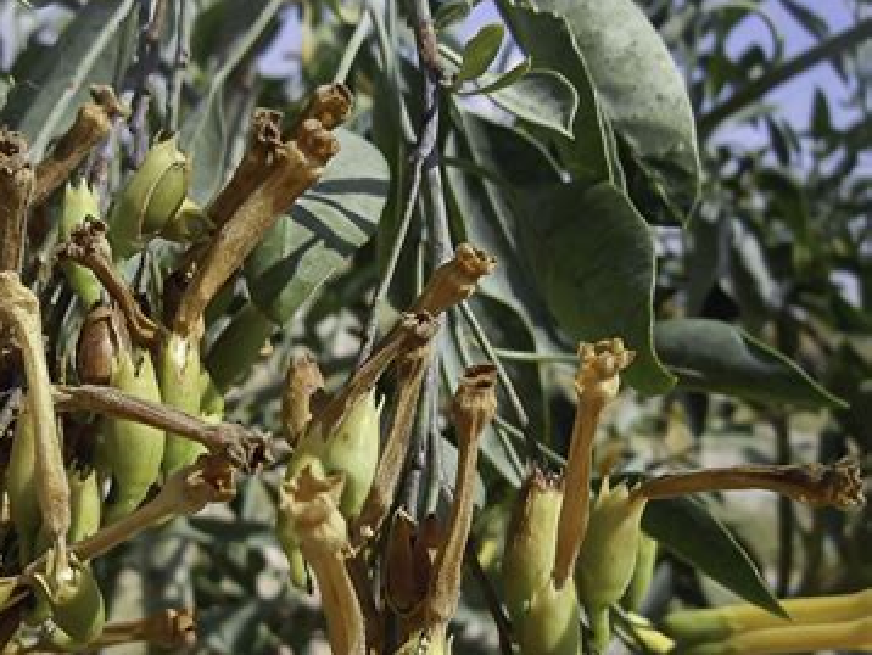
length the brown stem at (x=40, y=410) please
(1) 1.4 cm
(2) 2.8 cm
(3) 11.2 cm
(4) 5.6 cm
2
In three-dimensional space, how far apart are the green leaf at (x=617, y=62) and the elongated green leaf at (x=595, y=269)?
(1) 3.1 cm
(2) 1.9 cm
1
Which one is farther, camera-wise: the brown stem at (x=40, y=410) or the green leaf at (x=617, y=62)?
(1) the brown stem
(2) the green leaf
2
